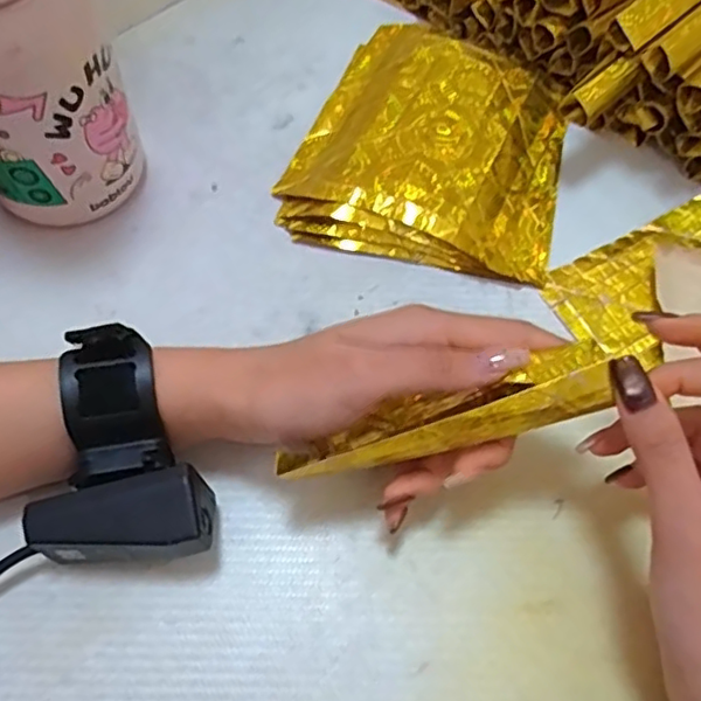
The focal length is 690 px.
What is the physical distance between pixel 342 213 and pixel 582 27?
17.3 centimetres

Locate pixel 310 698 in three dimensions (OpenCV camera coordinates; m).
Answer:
(-0.016, 0.137, 0.272)

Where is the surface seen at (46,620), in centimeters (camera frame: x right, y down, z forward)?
(-12.5, 11.1, 28.4)

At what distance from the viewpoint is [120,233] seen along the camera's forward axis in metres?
0.38

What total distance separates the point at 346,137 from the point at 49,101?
16.3 cm

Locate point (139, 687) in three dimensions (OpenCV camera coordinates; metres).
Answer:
(-0.084, 0.134, 0.274)

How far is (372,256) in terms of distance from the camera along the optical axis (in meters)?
0.38

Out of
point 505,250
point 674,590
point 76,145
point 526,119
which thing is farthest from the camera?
point 526,119

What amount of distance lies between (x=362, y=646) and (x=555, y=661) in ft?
0.26

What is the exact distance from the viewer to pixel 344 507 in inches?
12.26

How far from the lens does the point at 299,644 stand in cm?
28.2

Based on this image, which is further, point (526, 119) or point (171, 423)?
point (526, 119)

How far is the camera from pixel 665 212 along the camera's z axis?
0.39 meters

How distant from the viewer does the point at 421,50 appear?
1.377 ft

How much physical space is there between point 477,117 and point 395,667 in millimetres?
293

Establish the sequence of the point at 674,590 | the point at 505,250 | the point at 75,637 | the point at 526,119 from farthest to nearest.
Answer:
the point at 526,119, the point at 505,250, the point at 75,637, the point at 674,590

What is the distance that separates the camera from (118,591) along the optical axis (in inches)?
11.46

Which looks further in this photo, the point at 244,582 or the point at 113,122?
the point at 113,122

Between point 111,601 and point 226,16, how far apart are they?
37.8 cm

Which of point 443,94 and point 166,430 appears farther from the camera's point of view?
point 443,94

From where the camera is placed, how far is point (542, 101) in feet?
1.38

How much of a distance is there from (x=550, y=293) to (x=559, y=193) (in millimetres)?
70

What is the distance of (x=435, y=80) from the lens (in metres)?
0.41
